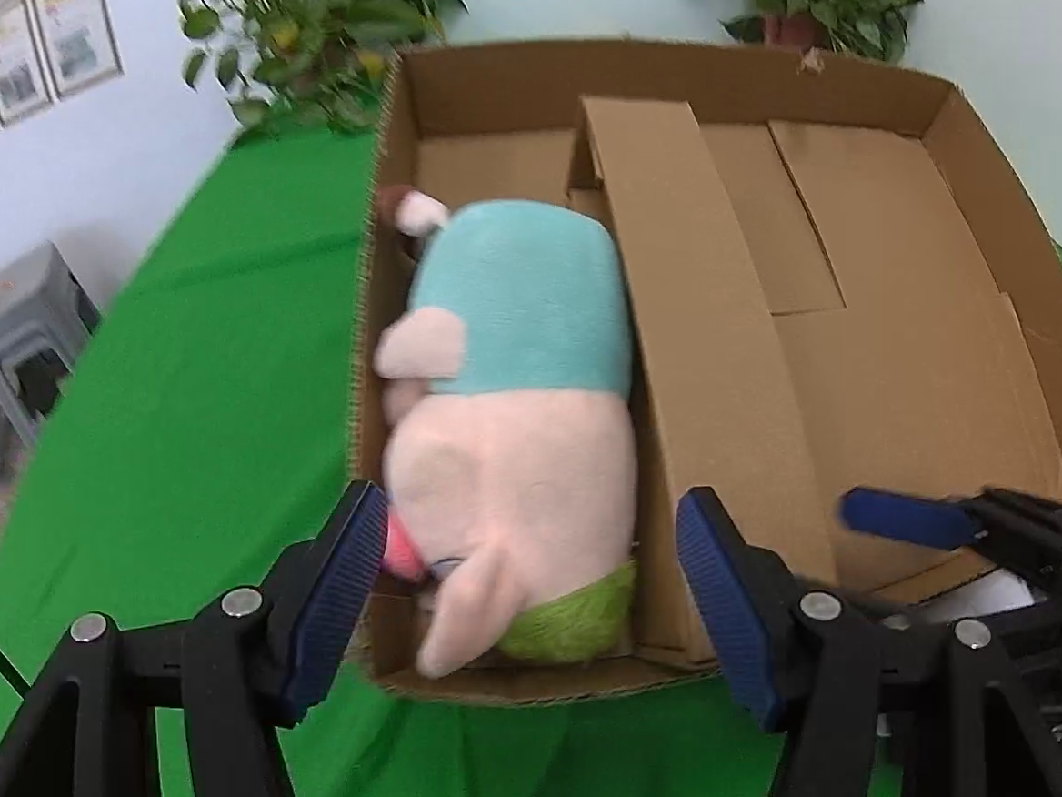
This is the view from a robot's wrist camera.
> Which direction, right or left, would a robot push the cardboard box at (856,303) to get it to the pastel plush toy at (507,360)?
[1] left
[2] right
1
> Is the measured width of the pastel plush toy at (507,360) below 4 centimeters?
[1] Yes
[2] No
2
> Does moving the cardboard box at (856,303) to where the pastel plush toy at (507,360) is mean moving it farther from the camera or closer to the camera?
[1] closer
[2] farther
1
